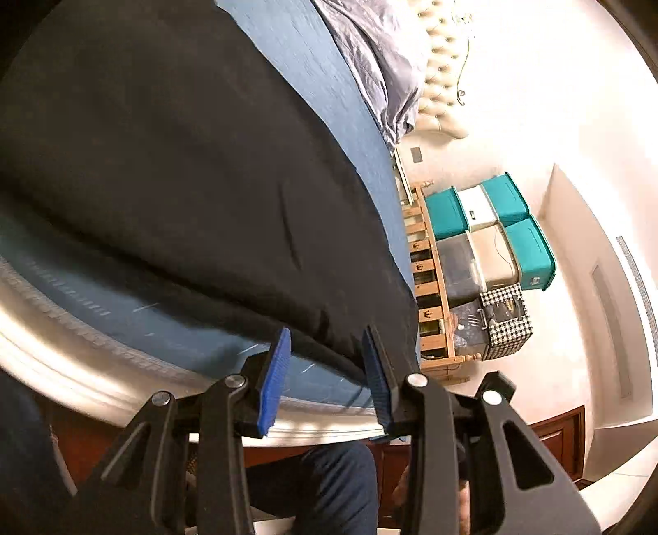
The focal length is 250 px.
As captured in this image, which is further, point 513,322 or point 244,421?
point 513,322

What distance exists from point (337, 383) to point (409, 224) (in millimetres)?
2152

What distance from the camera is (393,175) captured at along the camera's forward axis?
4.290ft

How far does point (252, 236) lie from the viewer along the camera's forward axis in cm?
17.0

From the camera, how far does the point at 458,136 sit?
1741mm

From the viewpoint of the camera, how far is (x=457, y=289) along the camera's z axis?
5.535 ft

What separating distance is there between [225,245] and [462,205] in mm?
2390

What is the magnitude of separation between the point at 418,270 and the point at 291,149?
181.6 cm

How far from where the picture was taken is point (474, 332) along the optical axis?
4.833 feet

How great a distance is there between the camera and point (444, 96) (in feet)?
4.882

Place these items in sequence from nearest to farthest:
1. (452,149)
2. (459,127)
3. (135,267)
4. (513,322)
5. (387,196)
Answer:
(135,267)
(387,196)
(513,322)
(459,127)
(452,149)

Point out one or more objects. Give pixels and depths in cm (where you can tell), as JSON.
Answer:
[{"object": "bed", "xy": [123, 354]}, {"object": "black pants", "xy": [173, 173], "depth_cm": 11.3}]

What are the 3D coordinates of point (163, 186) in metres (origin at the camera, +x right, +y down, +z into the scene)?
(-0.086, -0.045, 0.107)

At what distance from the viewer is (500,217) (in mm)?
1854

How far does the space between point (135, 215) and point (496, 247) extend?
2192 mm

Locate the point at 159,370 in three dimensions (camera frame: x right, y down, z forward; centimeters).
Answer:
(-8.1, 4.7, 9.5)

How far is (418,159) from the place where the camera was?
2186 mm

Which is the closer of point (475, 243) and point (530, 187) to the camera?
point (475, 243)
